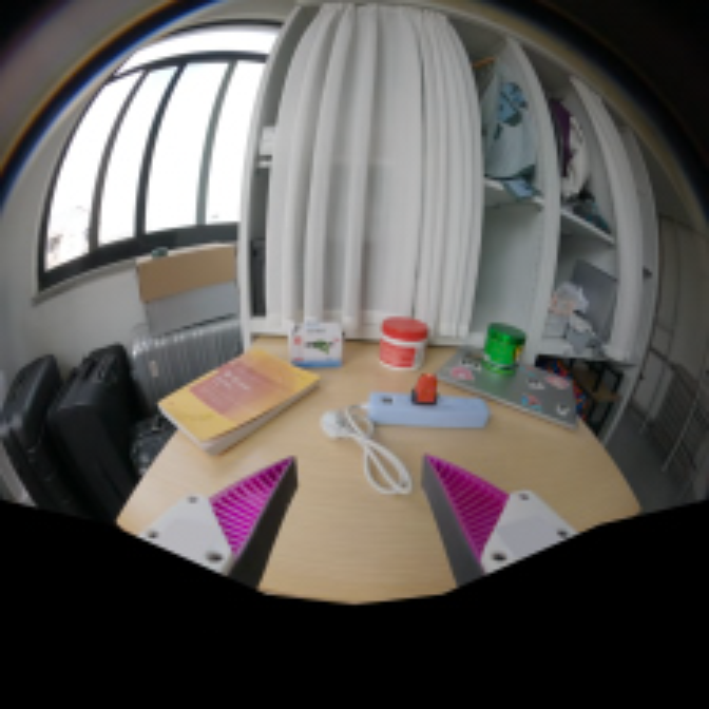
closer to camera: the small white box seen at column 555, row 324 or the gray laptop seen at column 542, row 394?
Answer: The gray laptop, by the look of it.
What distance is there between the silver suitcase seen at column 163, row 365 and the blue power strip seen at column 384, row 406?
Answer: It's about 679 millimetres.
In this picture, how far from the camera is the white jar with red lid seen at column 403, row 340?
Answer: Roughly 528 millimetres.
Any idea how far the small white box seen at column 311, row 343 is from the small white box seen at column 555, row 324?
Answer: I'd say 734 millimetres.
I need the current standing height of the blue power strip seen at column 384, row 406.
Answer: It stands 30 millimetres high.
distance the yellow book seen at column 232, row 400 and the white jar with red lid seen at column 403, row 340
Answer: Estimated: 327 millimetres.
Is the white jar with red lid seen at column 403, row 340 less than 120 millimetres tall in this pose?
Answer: Yep
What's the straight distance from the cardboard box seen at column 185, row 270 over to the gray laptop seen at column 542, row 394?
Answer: The distance is about 969 millimetres.
